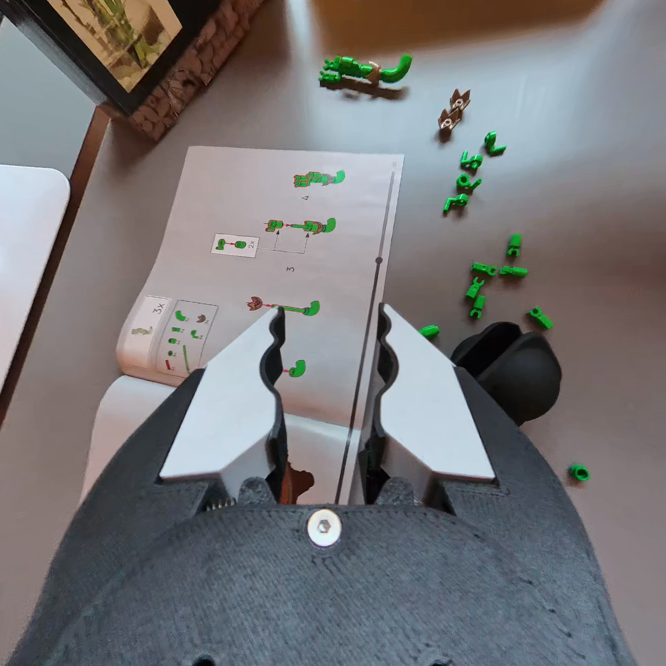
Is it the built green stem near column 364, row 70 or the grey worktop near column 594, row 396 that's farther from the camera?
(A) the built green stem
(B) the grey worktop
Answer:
A
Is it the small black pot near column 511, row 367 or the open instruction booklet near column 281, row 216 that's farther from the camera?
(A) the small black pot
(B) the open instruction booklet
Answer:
B
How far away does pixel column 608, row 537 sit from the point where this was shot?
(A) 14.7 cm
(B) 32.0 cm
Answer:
A
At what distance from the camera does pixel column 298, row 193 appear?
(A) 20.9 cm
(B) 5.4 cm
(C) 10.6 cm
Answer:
A
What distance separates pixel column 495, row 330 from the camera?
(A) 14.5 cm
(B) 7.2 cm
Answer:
A
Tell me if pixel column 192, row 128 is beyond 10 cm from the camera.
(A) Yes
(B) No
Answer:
A
